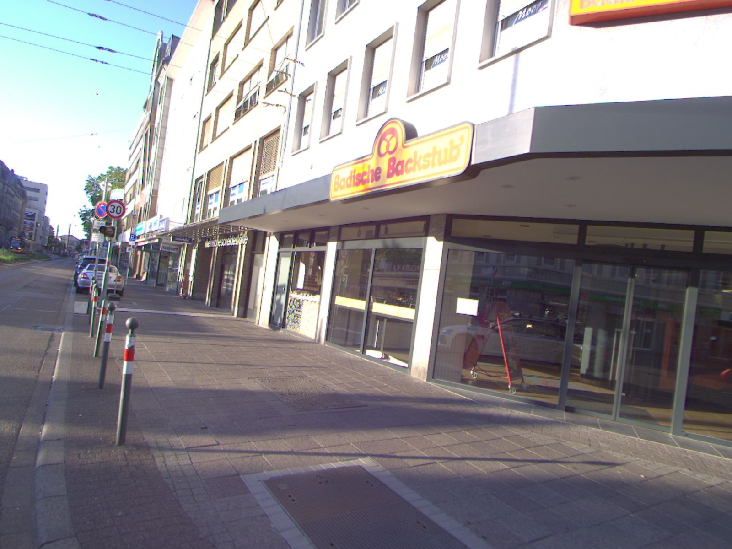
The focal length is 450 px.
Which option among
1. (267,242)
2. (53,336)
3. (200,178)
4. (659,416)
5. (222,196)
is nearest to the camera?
(659,416)

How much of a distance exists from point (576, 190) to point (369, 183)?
256cm

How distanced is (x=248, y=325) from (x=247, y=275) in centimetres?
355

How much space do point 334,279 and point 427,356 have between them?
351 cm

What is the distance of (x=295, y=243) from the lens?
1236cm

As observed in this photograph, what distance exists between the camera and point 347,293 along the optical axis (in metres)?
10.5

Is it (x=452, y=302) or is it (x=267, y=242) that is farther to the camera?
(x=267, y=242)

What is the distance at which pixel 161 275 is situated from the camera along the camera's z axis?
106 ft

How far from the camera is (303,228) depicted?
1194cm

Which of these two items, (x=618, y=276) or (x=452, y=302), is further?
(x=618, y=276)

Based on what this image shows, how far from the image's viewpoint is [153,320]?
11867 mm

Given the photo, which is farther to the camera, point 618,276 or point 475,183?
point 618,276

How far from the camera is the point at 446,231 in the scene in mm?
7404

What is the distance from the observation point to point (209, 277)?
19.4 metres

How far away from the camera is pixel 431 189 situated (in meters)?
6.18

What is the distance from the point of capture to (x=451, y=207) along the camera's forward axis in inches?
282

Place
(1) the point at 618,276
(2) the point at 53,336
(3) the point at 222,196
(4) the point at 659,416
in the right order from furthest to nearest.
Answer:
(3) the point at 222,196, (1) the point at 618,276, (2) the point at 53,336, (4) the point at 659,416

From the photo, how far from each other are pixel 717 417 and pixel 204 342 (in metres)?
9.26

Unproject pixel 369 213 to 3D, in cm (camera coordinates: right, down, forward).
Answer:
(5, -111, 856)

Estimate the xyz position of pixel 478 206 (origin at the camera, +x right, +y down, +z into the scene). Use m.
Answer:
(1.67, -0.97, 6.89)

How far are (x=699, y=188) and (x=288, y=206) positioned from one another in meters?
6.35

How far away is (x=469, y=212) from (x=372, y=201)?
1.55 metres

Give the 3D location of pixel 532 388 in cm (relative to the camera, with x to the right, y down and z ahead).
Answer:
(292, 193, 808)
